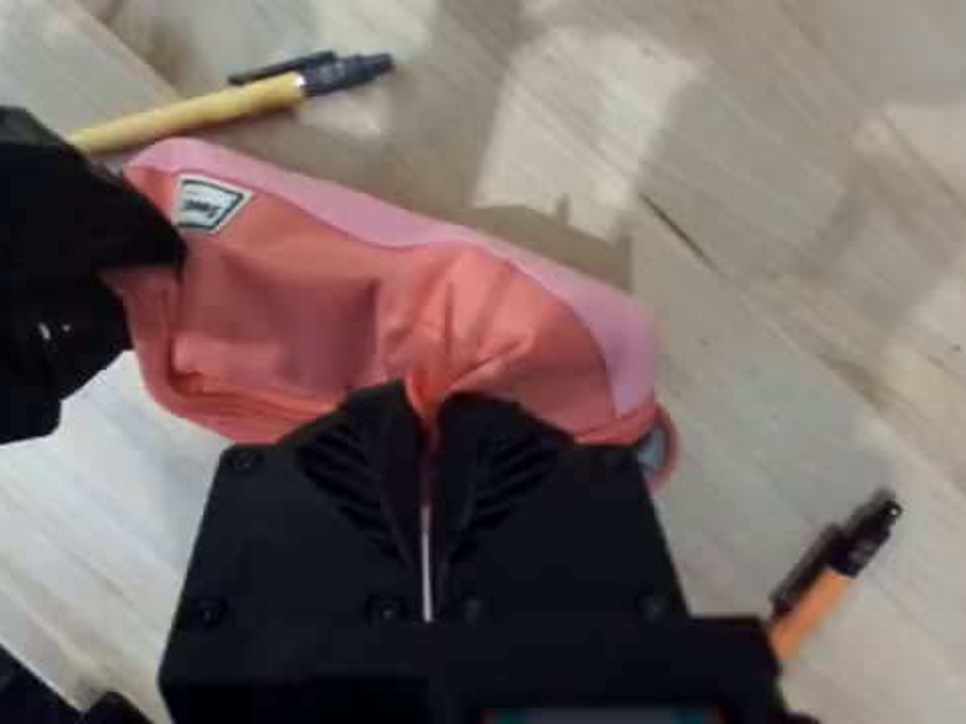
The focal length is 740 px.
Question: Ignore everything else; how wide is the small white sewn tag (centimetres)?
Answer: The small white sewn tag is roughly 2.0cm across.

Question: How far are the small white sewn tag at (208, 200) and the orange pen at (844, 552) from each other (centimetres)?
Answer: The 3D distance between the small white sewn tag at (208, 200) and the orange pen at (844, 552) comes to 26.0cm.

